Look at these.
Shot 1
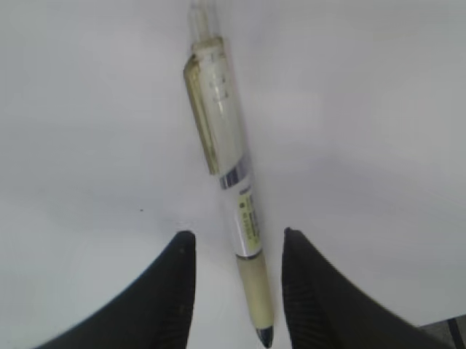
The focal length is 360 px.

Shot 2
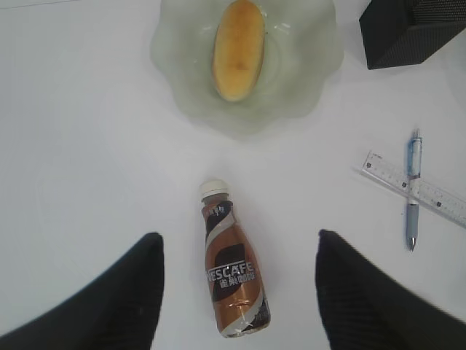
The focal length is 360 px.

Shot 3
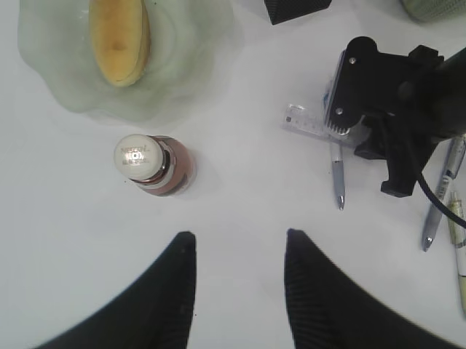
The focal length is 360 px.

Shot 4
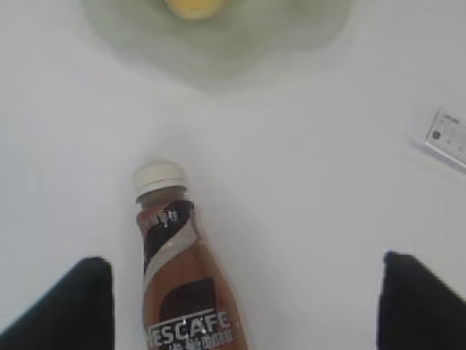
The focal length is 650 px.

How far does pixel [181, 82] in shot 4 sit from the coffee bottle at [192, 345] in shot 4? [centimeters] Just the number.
17.5
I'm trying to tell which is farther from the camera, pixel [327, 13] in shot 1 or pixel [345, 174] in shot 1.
pixel [345, 174] in shot 1
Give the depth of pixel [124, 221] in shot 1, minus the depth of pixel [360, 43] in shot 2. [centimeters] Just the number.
-32.7
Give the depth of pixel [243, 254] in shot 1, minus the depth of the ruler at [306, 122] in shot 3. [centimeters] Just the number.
-27.5
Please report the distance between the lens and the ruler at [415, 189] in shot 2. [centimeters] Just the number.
43.7
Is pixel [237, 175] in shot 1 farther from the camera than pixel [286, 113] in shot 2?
no
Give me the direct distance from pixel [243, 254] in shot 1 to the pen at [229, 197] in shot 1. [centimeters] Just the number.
2.5
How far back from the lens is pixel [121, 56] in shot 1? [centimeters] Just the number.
12.2
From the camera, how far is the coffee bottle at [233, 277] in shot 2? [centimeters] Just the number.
36.9
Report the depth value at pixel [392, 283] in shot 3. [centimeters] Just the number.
40.5
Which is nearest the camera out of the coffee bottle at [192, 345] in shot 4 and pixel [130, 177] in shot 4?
coffee bottle at [192, 345] in shot 4
